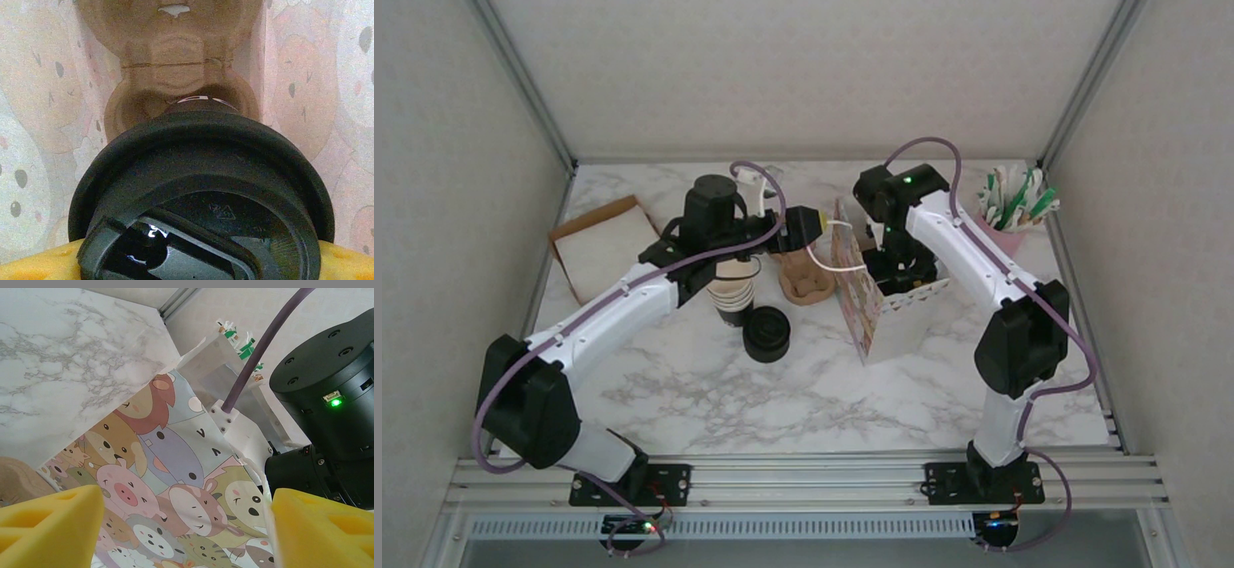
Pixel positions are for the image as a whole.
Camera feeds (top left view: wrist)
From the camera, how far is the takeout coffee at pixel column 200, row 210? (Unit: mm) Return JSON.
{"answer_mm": 72}

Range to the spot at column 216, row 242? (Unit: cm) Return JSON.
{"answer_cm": 7.3}

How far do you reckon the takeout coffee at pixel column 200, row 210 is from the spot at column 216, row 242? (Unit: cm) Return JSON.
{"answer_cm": 1.0}

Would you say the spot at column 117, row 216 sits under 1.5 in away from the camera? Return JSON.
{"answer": false}

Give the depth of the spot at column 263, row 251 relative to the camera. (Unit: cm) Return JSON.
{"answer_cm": 7.5}

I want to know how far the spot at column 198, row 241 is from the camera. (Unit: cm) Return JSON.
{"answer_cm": 7.3}

